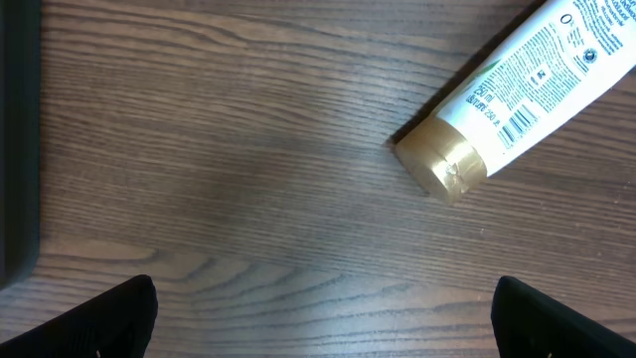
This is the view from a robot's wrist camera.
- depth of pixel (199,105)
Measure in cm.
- Its depth is about 21.5 cm.
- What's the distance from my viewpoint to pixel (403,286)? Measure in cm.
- It's about 23.2 cm away.
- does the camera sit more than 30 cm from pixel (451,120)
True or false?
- false
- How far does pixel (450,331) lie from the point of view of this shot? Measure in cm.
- 23.7 cm.
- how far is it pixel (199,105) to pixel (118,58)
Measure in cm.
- It comes to 6.1 cm.
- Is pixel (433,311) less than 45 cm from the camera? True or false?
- true
